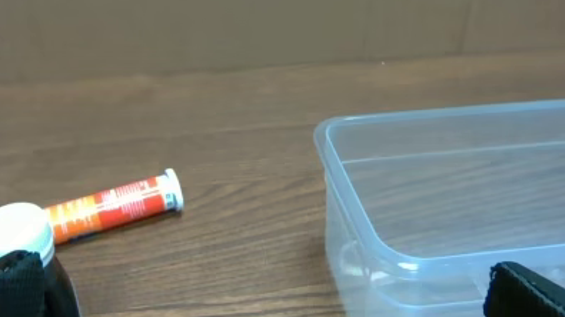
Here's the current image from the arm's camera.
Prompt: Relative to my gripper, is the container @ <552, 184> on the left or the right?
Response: Right.

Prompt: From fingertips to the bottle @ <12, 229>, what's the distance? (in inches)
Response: 5.8 inches.

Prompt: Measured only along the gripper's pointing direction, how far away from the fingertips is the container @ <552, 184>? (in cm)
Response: 22.7 centimeters.

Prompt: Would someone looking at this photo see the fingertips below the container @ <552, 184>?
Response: Yes.

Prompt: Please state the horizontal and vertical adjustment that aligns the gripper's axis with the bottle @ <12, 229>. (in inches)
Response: 4.2 inches to the left, 2.3 inches down.

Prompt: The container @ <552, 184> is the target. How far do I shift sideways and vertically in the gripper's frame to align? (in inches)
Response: 8.8 inches to the right, 5.3 inches down.

